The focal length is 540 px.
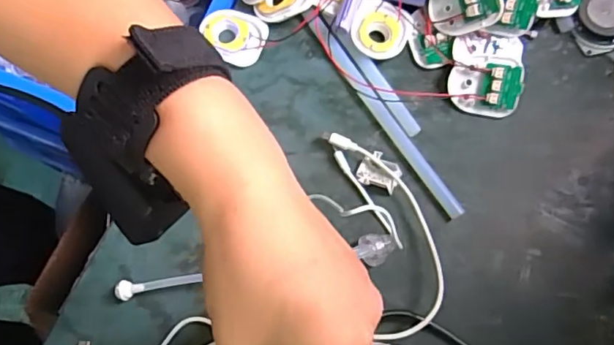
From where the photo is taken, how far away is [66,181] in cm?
99.3

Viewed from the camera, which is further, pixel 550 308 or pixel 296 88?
pixel 296 88

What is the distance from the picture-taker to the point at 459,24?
463 millimetres

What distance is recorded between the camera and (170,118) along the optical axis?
0.668 ft

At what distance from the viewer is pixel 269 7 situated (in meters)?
0.486

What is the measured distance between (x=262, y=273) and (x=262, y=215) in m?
0.021

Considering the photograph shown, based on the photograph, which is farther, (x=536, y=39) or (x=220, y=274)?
(x=536, y=39)

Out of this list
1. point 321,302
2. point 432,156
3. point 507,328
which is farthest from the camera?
point 432,156

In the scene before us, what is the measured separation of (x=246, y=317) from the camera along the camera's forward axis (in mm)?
205

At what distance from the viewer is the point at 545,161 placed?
0.454 m

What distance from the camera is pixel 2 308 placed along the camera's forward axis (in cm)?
111.3

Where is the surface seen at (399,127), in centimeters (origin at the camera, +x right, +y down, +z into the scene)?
(7.7, -3.8, 46.1)

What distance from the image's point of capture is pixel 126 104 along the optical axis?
0.206 metres

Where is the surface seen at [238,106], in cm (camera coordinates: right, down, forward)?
(-2.8, -2.7, 22.2)

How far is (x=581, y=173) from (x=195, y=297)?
0.329 m

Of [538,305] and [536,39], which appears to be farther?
[536,39]

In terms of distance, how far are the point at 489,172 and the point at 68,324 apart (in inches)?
13.97

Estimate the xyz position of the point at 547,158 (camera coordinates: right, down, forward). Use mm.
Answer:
(198, -11, 454)

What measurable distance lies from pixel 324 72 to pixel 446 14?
113 mm

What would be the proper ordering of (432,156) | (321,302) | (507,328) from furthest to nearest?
(432,156) > (507,328) > (321,302)

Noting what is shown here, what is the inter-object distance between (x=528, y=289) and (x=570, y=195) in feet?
0.283

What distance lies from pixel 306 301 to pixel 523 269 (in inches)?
11.51

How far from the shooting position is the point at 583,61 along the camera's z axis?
483 mm
